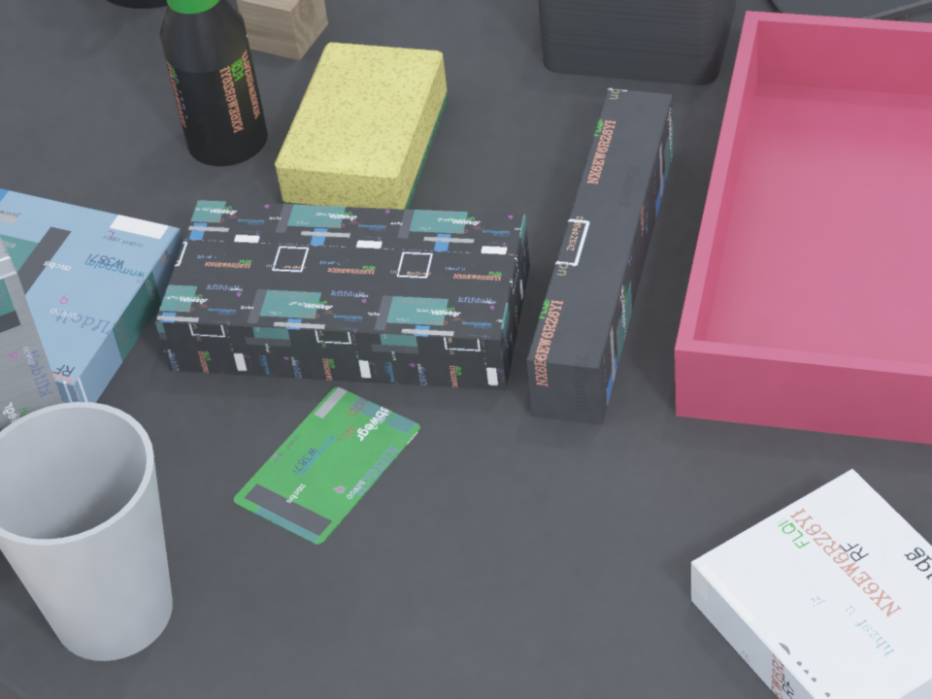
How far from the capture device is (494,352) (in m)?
1.00

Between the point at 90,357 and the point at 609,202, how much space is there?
276 mm

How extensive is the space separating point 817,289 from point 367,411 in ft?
0.79

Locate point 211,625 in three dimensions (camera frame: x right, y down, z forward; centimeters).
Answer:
(-11.8, 12.8, 94.2)

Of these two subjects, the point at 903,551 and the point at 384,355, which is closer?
the point at 903,551

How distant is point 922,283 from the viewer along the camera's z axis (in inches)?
41.15

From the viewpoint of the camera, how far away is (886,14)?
3.902ft

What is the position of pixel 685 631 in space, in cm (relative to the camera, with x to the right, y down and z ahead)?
(9.9, 12.7, 91.7)

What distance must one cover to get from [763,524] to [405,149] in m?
0.31

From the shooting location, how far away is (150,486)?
34.43 inches

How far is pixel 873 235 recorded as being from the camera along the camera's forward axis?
1072 millimetres

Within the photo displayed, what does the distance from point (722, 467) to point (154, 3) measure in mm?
505

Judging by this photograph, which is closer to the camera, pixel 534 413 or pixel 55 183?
pixel 534 413

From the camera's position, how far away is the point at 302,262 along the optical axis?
3.430 ft

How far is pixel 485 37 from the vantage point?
121.8 cm

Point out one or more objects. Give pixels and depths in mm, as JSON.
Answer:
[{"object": "box", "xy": [601, 259], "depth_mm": 1021}, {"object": "card", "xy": [326, 465], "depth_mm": 1001}]

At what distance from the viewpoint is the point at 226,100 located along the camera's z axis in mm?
1127

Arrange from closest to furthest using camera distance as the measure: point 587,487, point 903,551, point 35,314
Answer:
point 903,551
point 587,487
point 35,314
